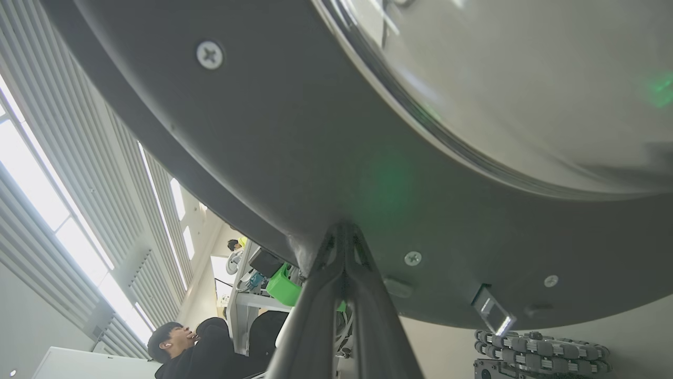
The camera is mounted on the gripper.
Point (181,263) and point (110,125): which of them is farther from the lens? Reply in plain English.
Looks like point (181,263).
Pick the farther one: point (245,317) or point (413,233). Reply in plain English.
Point (245,317) is the farther one.
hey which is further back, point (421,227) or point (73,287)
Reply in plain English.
It's point (73,287).
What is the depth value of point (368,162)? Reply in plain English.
Around 9.4 centimeters.
